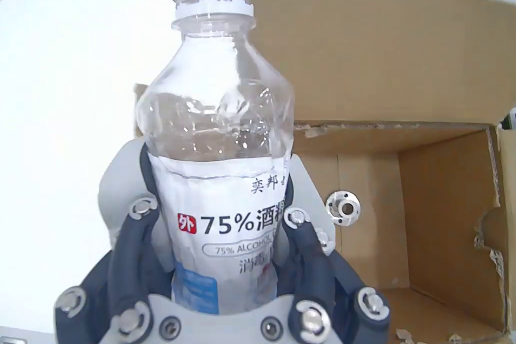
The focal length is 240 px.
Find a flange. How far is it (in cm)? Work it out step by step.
Position in the image: (344, 209)
Endpoints: (335, 191), (352, 224)
Size in pixels = √((352 − 335)² + (224 − 191)²) = 37 px
Physical size ≈ 5.9 cm
Distance = focal length × physical size / size in pixels = 240 × 5.9 / 37 = 38.3 cm
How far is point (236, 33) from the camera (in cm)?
8.6
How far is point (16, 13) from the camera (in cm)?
42.2
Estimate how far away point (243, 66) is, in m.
0.084
